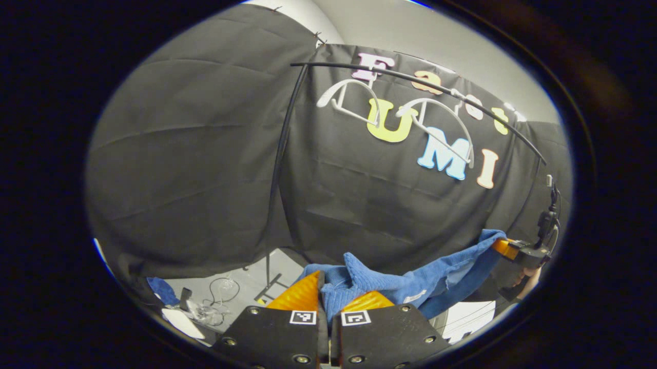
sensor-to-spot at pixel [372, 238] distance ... 984 millimeters
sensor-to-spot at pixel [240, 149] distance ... 767 millimeters
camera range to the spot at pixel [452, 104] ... 703 millimeters
